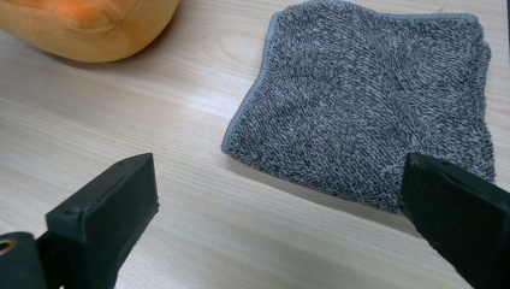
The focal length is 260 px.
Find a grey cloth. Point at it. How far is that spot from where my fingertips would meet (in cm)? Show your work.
Where the fingertips would meet: at (275, 159), depth ≈ 11.2 cm
Grey cloth: at (373, 102), depth ≈ 15.1 cm
Ahead = object depth − fingertip depth = 15.1 − 11.2 = 3.9 cm
Right of the fingertips ≈ 6.0 cm
Down from the fingertips ≈ -3.1 cm
Straight-line distance = √(ahead² + right² + down²) = √(3.9² + 6.0² + (-3.1)²) = 7.8 cm
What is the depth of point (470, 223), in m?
0.065
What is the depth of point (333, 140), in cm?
14.9
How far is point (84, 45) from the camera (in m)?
0.166
